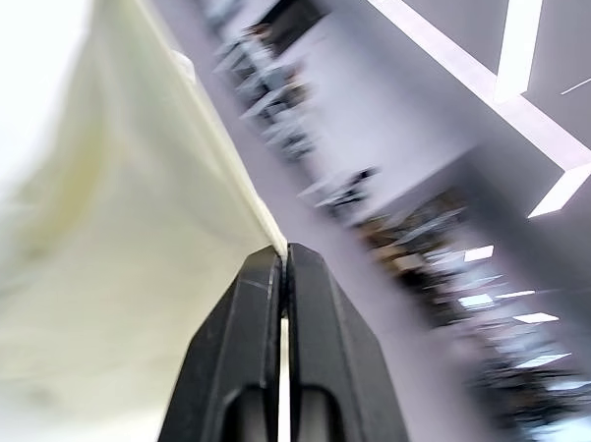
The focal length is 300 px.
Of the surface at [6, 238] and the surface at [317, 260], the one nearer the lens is the surface at [317, 260].
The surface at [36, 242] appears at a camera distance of 19.2 cm.
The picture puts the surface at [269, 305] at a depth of 6.7 cm.
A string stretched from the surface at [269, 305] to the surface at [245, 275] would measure 1.1 cm.
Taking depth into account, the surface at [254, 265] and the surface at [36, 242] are 19.6 cm apart.
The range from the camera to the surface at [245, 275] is 7.3 cm.
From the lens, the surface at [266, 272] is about 7.5 cm away.
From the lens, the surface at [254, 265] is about 7.8 cm away.
